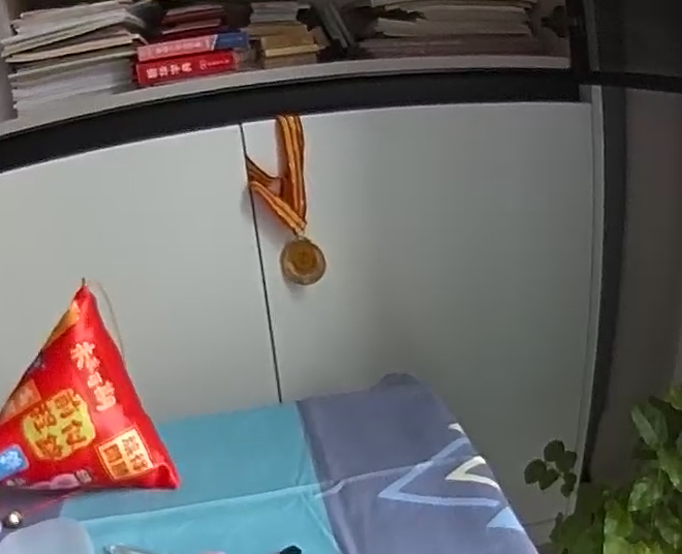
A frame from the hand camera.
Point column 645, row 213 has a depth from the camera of ninety-two centimetres.
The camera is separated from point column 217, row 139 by eighty-two centimetres.
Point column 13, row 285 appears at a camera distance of eighty-two centimetres.
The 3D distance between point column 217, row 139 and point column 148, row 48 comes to sixteen centimetres.
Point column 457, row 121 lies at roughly eighty-eight centimetres from the camera.
